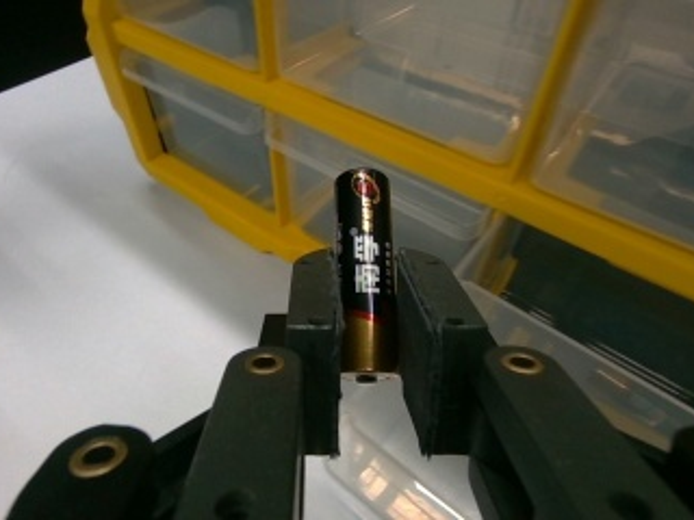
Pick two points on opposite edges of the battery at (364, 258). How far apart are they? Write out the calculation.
Physical span ≈ 4.1 cm
Edge pixels: (359, 170), (371, 377)
Span in pixels = √((371 − 359)² + (377 − 170)²) = 207 px
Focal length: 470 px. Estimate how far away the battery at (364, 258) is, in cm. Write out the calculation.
Distance = focal length × physical span / span in pixels = 470 × 4.1 / 207 = 9.3 cm
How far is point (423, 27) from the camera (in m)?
0.16
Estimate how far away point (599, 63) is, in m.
0.13
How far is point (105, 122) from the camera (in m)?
0.42
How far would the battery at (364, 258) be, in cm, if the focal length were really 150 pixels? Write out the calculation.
Distance = focal length × physical span / span in pixels = 150 × 4.1 / 207 = 3.0 cm
